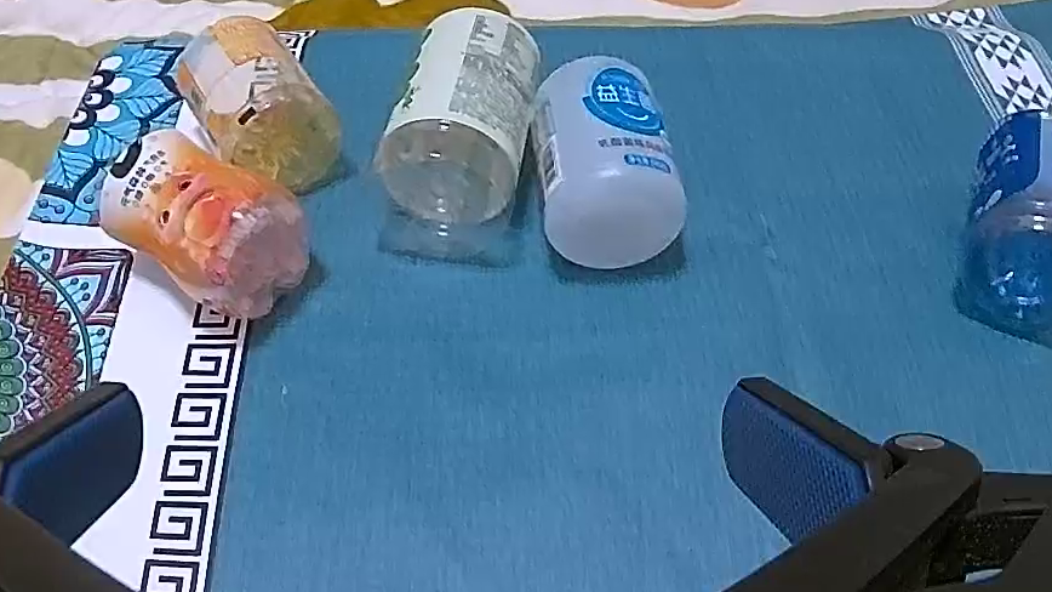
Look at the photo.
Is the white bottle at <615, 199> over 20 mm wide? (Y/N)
Y
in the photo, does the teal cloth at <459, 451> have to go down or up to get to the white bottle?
Up
